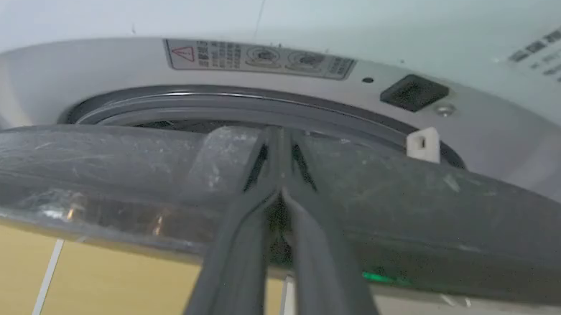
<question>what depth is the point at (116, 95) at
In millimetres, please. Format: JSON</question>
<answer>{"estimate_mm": 202}</answer>
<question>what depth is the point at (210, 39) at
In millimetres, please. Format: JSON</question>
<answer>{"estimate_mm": 109}</answer>
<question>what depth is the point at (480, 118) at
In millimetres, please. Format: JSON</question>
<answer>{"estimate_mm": 175}</answer>
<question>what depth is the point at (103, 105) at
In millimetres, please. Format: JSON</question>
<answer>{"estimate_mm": 211}</answer>
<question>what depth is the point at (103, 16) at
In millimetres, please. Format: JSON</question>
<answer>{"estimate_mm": 104}</answer>
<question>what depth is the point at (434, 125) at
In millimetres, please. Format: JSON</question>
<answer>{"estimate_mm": 187}</answer>
